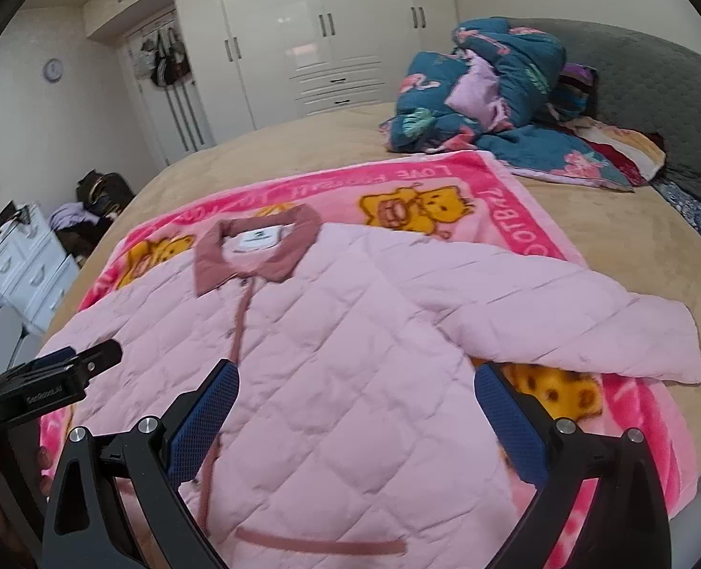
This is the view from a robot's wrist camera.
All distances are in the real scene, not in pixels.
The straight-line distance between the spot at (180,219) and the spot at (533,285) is 0.75 m.
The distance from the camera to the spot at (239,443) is 0.23 m.
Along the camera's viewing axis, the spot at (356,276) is 0.36 m out.
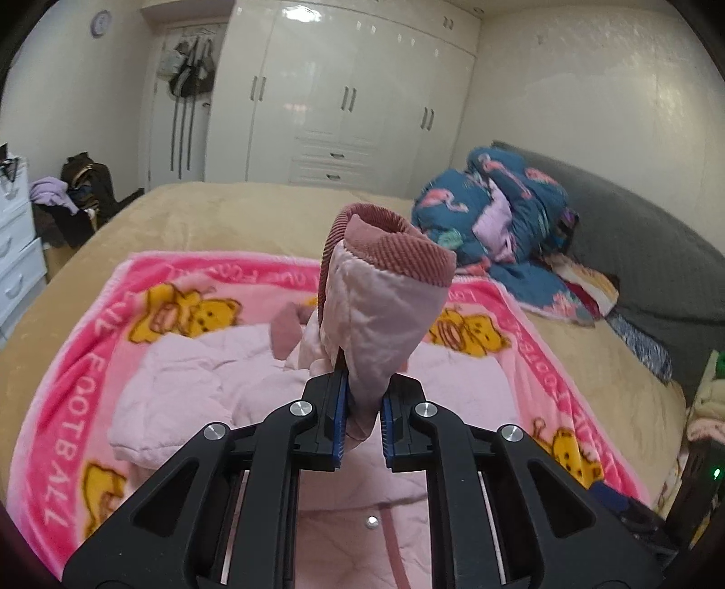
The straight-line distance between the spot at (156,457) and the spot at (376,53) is 2.83 m.
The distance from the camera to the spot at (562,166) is 1.32 m.
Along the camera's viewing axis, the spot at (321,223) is 1.05 m out.
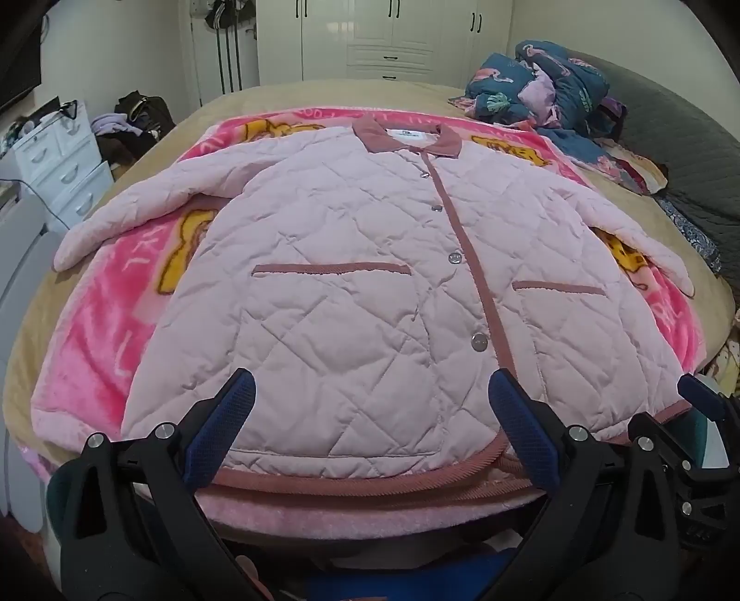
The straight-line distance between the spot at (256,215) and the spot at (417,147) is 0.34 m.
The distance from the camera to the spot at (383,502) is 0.16 m.
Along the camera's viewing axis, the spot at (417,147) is 0.48 m out.
